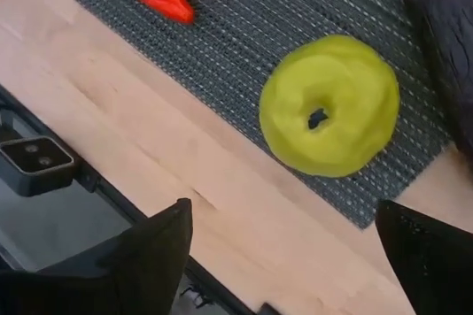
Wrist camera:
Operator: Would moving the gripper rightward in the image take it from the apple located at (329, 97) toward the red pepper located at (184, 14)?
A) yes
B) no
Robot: B) no
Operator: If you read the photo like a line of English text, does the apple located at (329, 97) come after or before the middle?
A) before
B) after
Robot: B) after
